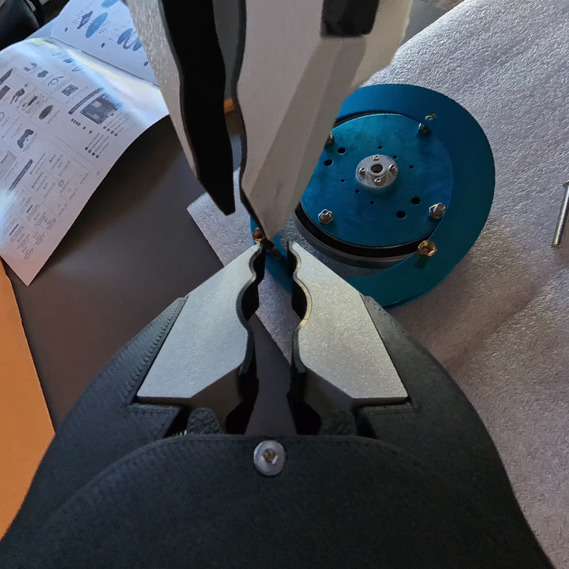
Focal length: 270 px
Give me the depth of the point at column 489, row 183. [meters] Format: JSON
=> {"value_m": 0.117}
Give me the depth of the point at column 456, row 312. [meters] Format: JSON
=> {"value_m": 0.132}
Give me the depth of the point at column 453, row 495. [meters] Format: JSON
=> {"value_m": 0.048}
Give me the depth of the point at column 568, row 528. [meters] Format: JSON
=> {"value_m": 0.104}
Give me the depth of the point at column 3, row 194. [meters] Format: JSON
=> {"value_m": 0.233}
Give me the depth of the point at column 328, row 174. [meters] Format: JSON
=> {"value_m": 0.142}
